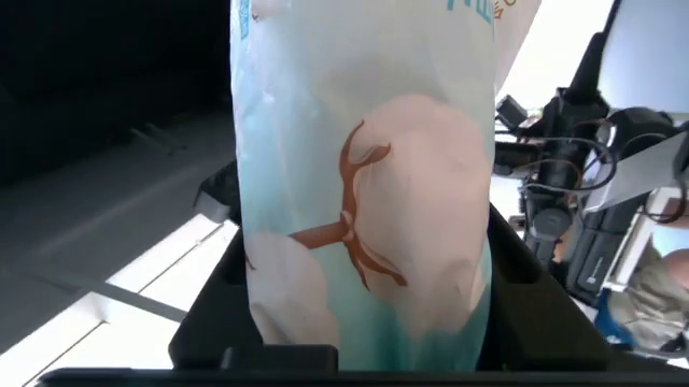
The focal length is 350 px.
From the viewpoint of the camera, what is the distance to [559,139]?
44.3 cm

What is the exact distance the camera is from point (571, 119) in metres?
0.428

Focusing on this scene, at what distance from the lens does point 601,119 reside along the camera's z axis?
0.418 metres

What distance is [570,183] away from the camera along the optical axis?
469mm
